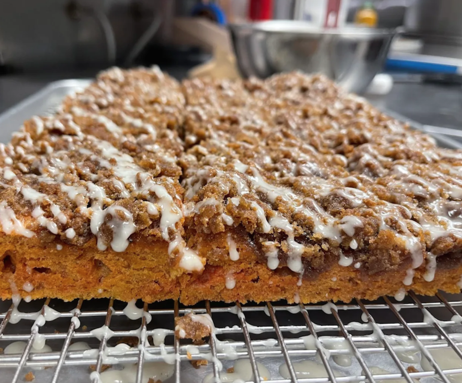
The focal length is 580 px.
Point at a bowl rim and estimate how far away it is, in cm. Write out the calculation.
Pixel: (312, 28)
Endpoints: (230, 24), (397, 31)
Size in the image = √((397 - 230)² + (31 - 24)²) = 167 px
Physical size ≈ 30.2 cm
Depth = focal length × physical size / size in the image = 580 × 30.2 / 167 = 104.9 cm
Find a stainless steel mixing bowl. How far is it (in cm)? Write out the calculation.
Pixel: (311, 50)
Endpoints: (234, 44), (385, 56)
Size in the image = √((385 - 234)² + (56 - 44)²) = 151 px
Physical size ≈ 27.3 cm
Depth = focal length × physical size / size in the image = 580 × 27.3 / 151 = 104.9 cm
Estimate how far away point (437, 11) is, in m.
1.51
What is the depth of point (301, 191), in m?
0.65
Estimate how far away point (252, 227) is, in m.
0.61
